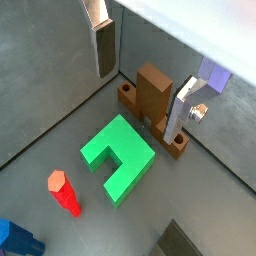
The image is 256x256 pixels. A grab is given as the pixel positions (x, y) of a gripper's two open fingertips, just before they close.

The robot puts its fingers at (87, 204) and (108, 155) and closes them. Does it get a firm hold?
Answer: No

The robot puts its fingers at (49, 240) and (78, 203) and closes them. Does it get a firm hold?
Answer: No

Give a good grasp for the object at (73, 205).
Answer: [[50, 208], [77, 177]]

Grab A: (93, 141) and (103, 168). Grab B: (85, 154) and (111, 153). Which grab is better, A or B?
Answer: A

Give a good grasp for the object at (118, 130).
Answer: [[94, 132], [109, 171]]

